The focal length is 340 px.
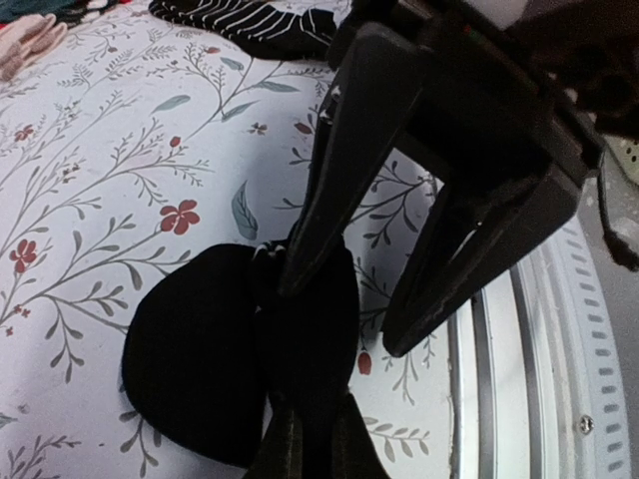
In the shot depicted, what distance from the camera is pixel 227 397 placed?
95mm

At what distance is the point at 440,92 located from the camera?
0.088 m

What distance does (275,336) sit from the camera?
0.338 ft

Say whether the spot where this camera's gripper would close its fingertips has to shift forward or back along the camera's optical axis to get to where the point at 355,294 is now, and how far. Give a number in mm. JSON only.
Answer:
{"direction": "forward", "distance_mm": 19}

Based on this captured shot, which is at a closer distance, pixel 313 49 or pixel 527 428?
pixel 527 428

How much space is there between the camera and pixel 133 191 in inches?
5.41

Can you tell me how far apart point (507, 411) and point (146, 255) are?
163 mm

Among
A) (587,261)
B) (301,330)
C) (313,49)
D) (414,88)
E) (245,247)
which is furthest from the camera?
(313,49)

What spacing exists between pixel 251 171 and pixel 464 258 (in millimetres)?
105

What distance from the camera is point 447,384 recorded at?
0.119 metres

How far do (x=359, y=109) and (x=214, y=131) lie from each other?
0.113 meters

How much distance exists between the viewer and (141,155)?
0.150 m

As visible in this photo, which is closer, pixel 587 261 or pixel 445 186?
pixel 445 186

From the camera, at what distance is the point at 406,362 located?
0.399 ft

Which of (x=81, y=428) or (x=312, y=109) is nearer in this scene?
(x=81, y=428)

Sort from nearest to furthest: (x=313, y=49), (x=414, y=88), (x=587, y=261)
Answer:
(x=414, y=88)
(x=587, y=261)
(x=313, y=49)

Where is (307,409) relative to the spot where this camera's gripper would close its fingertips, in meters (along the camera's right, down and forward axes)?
(-0.003, -0.006, -0.012)

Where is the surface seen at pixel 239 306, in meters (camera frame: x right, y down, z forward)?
(-0.026, 0.024, 0.111)

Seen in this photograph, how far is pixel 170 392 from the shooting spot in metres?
0.091

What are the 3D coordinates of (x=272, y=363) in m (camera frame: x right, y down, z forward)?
(-0.013, 0.039, 0.097)

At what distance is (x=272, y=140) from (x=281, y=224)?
5.4 cm

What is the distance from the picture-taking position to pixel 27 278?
10.3cm

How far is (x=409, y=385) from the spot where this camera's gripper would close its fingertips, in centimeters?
4.2

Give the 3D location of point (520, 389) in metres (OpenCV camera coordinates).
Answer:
(0.091, 0.069, 0.123)

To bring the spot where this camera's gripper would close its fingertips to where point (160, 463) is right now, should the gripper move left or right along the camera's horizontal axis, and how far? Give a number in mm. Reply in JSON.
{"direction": "left", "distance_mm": 50}

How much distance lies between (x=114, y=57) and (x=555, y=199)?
272 mm

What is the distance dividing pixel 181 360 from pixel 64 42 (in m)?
0.282
